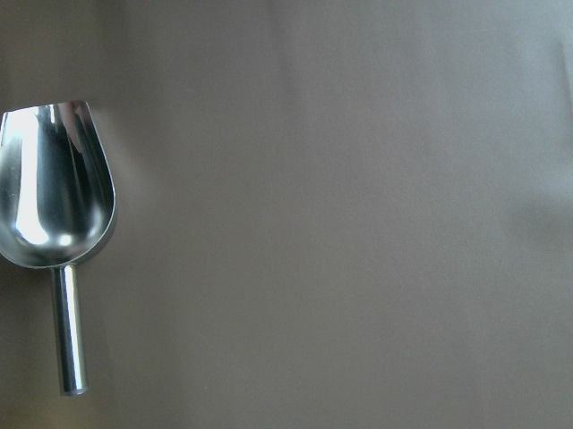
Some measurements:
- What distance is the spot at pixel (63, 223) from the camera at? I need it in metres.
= 0.343
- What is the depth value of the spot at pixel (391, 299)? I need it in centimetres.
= 38.1
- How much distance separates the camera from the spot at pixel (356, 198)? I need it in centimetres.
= 38.3
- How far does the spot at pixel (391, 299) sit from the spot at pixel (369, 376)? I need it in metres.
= 0.072
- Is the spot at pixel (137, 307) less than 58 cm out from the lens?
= Yes.
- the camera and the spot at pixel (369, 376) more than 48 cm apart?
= No.
